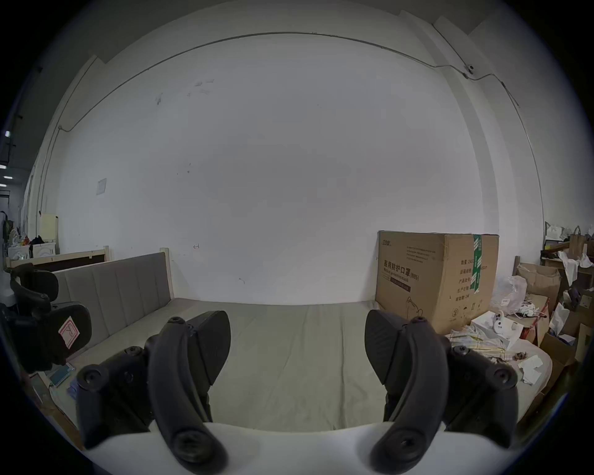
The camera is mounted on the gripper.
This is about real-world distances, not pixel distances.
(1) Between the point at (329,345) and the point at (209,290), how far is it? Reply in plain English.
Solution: Straight line: 0.872m.
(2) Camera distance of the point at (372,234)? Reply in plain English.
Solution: I'd say 1.122m.
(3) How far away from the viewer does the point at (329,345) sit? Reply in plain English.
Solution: Close to 0.658m.
